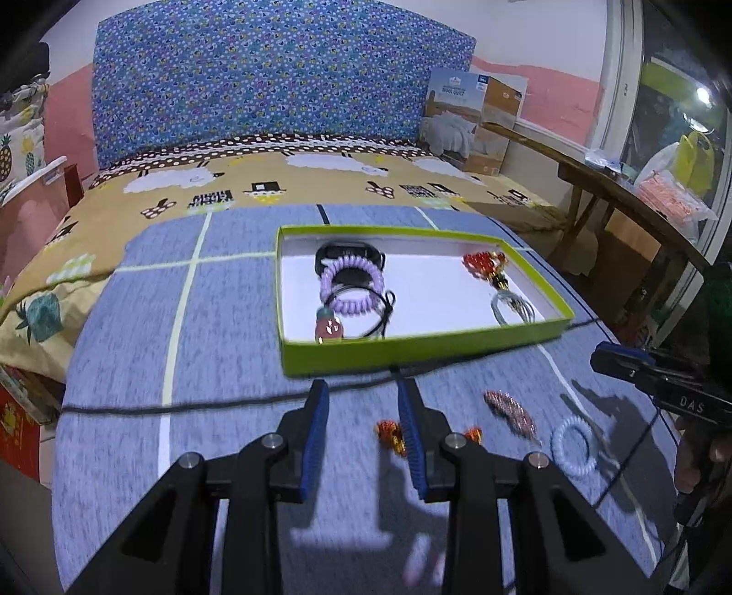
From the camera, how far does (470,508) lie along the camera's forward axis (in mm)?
50

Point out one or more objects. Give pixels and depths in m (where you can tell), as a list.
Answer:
- red bead charm (483, 264): 0.294 m
- lilac spiral hair tie (349, 288)
- shallow lime-green tray (421, 350): 0.185 m
- pale blue spiral hair tie (573, 446)
- black cord tie (385, 314)
- pink sparkly hair clip (512, 412): 0.173 m

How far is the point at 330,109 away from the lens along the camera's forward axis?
42.31 inches

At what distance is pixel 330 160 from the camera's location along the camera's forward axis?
0.88 m

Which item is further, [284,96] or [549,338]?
[284,96]

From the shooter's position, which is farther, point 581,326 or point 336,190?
point 336,190

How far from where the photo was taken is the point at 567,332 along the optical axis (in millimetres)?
257

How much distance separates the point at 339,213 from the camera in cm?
36.5

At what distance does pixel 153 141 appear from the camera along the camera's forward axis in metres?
0.80

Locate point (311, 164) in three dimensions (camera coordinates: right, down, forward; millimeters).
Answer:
(-166, -495, 823)

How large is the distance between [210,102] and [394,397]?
1.34 m

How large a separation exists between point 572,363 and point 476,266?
15.2 cm

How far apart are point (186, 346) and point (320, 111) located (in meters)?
1.33

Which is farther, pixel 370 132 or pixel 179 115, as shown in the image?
pixel 370 132

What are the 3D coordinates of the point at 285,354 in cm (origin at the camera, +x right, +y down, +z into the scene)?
(-4.5, 2.3, 15.8)

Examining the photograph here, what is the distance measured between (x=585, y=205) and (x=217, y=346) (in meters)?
1.08

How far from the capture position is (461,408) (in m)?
0.17

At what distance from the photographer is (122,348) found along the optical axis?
157 mm
